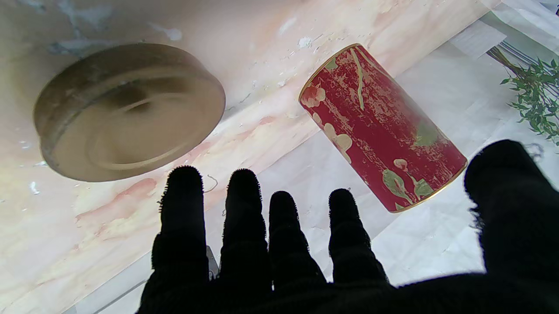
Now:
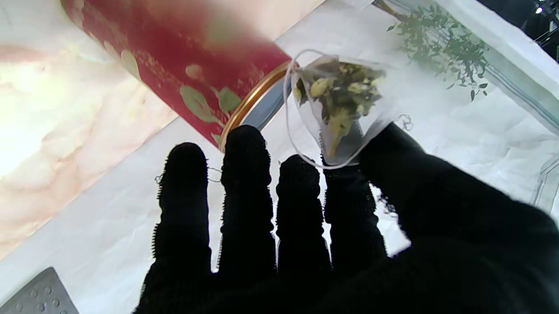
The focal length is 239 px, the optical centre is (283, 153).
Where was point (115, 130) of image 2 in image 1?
[269, 155]
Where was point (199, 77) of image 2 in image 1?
[403, 168]
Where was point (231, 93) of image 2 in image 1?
[426, 184]
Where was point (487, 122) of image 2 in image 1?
out of view
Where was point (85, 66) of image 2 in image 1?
[285, 121]
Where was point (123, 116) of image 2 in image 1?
[278, 146]
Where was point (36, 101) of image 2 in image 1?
[254, 143]
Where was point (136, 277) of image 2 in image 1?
hidden
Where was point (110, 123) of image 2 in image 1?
[271, 151]
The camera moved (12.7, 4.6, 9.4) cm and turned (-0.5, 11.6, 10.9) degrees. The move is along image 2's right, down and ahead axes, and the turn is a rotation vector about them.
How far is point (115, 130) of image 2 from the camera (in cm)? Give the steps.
In image 1: (269, 155)
Lens distortion: small
With the camera's turn undone = (269, 155) rotated by (0.5, -11.6, -10.9) degrees = (220, 160)
Parallax in x = 220 - 115 = 105 px
Pixels from centre = 220 - 283 = -63 px
Depth = (focal length · move right - pixels from centre · move ahead) / parallax = (239 · 12.7 - (-63) · 9.4) / 105 = (3035.3 - (-592.2)) / 105 = 3627.5 / 105 = 34.5 cm
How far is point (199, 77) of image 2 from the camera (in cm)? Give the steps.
In image 1: (403, 168)
Lens distortion: small
With the camera's turn undone = (403, 168) rotated by (0.5, -11.6, -10.9) degrees = (348, 148)
Parallax in x = 348 - 199 = 149 px
Pixels from centre = 348 - 283 = 65 px
Depth = (focal length · move right - pixels from centre · move ahead) / parallax = (239 · 12.7 - 65 · 9.4) / 149 = (3035.3 - 611) / 149 = 2424.3 / 149 = 16.3 cm
